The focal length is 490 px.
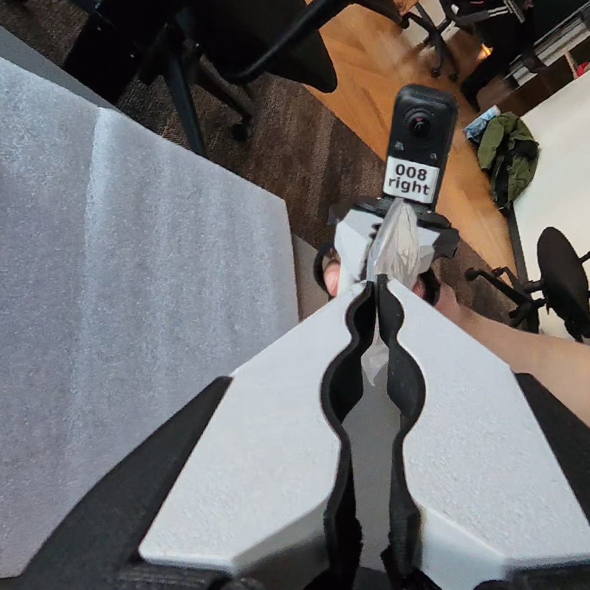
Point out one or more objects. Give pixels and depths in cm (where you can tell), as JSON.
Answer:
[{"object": "small clear plastic bag", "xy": [394, 249]}, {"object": "white foam sheet", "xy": [20, 312], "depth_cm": 29.8}]

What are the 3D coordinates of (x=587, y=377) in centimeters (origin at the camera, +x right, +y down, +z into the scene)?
(29.0, 8.1, 42.8)

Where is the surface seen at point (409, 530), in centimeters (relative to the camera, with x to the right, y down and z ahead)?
(1.8, 3.5, 6.9)

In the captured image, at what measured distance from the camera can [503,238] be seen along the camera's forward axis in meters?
3.12

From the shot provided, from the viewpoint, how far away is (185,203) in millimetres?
410

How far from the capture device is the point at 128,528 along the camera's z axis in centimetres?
7.2

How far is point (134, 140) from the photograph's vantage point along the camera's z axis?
40.8cm

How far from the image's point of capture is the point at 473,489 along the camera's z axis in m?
0.07

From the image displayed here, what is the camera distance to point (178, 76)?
4.143ft

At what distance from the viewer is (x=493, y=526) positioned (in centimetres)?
6.2

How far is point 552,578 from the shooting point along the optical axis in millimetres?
55
